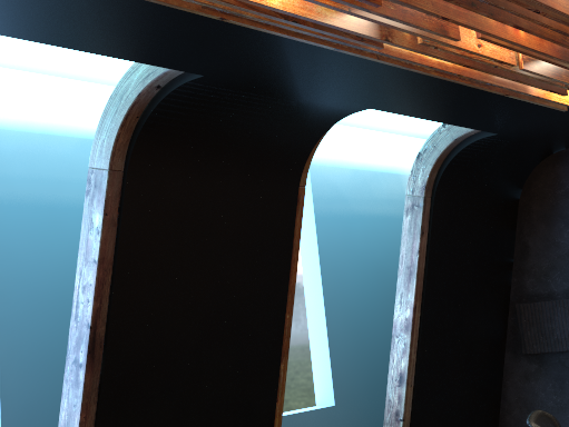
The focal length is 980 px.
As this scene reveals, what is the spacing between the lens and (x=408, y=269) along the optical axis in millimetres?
7988

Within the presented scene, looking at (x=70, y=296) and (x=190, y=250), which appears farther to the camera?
(x=70, y=296)

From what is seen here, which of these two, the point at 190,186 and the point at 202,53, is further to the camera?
the point at 190,186

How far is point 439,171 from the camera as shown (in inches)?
313

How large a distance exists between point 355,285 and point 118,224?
3961 mm

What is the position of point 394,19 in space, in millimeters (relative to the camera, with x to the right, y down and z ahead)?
(461, -811, 4026)

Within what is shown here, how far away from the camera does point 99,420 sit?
549cm

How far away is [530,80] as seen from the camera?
18.0 ft

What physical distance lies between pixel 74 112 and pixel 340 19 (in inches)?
125

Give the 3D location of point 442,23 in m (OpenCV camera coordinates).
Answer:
(0.71, -0.85, 4.33)

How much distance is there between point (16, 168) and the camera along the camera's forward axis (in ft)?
20.7

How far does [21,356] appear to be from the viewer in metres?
6.16

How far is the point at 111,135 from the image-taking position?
5.34 m

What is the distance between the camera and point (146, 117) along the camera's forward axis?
210 inches

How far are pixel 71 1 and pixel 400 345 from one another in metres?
4.96

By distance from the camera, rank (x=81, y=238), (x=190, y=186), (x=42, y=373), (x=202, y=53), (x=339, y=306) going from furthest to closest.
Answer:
1. (x=339, y=306)
2. (x=42, y=373)
3. (x=190, y=186)
4. (x=81, y=238)
5. (x=202, y=53)

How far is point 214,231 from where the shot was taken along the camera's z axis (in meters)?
6.02

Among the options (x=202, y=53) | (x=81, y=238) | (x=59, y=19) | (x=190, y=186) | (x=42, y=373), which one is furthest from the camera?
(x=42, y=373)

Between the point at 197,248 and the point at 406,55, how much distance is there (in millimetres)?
1903

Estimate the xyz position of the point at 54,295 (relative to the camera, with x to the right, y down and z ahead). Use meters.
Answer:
(-1.50, 0.52, 6.41)

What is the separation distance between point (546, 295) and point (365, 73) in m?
4.37

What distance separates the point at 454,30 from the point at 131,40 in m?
1.47

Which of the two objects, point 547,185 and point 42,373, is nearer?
point 42,373
